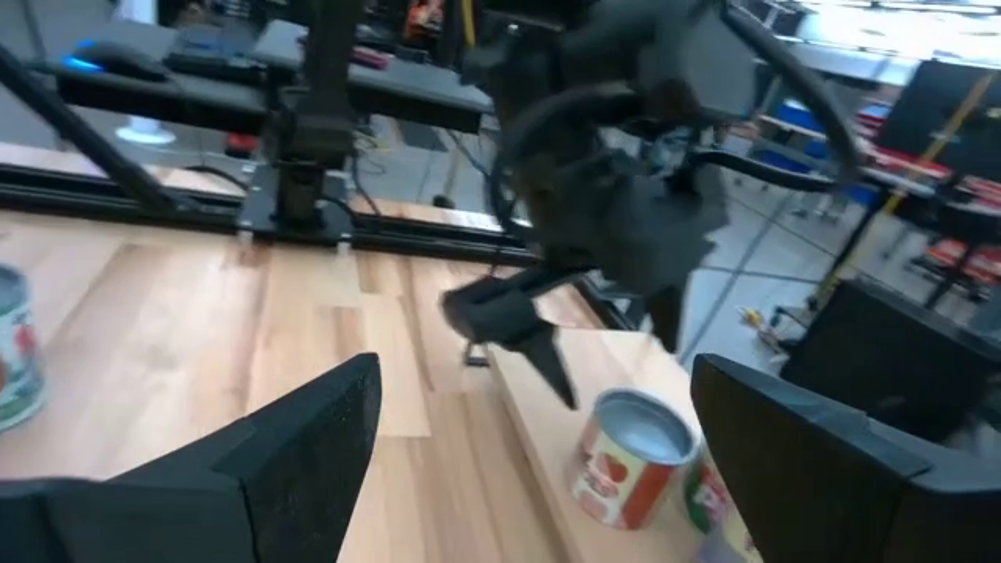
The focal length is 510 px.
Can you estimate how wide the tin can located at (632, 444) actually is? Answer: 56 mm
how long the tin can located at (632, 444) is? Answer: 81 mm
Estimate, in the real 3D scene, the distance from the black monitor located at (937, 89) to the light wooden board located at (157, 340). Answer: 3007 mm
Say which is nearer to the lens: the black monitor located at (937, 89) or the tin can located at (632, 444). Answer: The tin can
